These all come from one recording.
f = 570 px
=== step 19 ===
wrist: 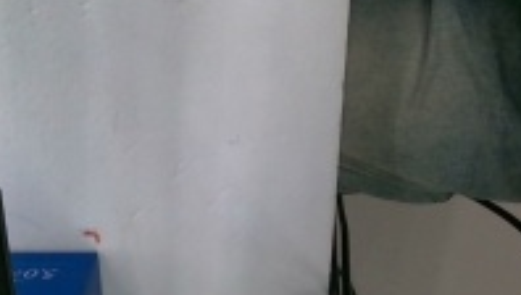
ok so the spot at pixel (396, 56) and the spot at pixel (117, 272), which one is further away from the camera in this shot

the spot at pixel (396, 56)

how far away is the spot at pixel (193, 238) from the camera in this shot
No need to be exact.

approximately 34 cm

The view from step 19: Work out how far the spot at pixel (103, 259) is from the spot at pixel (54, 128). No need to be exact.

approximately 9 cm

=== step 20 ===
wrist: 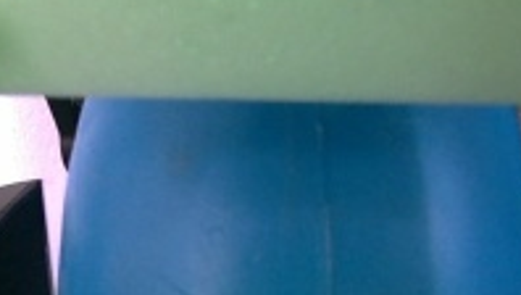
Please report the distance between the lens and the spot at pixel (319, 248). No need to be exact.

approximately 6 cm

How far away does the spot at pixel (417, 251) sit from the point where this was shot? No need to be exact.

approximately 6 cm

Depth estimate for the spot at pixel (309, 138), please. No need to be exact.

approximately 7 cm

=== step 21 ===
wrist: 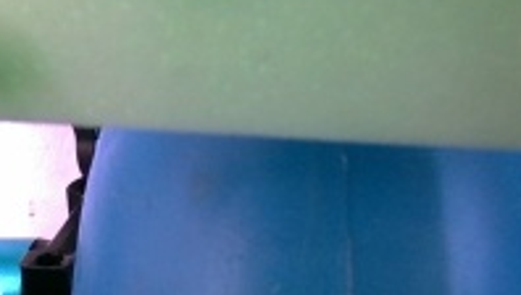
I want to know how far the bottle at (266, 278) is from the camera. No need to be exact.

approximately 6 cm

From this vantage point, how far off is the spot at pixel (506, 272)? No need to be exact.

approximately 7 cm

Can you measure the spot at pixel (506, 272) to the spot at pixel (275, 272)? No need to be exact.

approximately 3 cm

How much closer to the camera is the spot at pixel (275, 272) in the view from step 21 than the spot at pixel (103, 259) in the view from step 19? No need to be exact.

28 cm

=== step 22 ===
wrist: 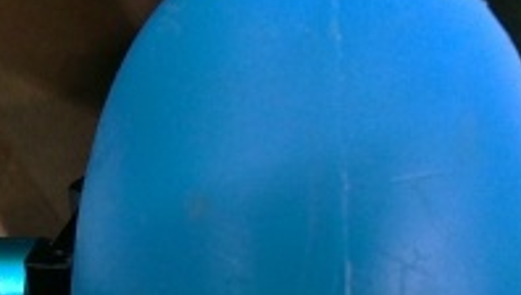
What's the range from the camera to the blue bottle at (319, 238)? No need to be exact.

approximately 6 cm

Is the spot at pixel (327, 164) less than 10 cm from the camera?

yes

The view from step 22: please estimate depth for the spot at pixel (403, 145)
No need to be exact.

approximately 7 cm

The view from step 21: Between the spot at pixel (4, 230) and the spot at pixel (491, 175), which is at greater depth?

the spot at pixel (4, 230)

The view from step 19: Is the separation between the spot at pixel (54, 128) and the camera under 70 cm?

yes

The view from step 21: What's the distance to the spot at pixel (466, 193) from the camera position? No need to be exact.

approximately 7 cm

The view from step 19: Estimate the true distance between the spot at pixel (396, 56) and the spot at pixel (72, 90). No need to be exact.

approximately 22 cm

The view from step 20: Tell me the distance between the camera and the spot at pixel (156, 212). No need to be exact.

approximately 7 cm

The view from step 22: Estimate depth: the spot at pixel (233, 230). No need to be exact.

approximately 6 cm

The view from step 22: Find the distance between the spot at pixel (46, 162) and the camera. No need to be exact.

approximately 12 cm

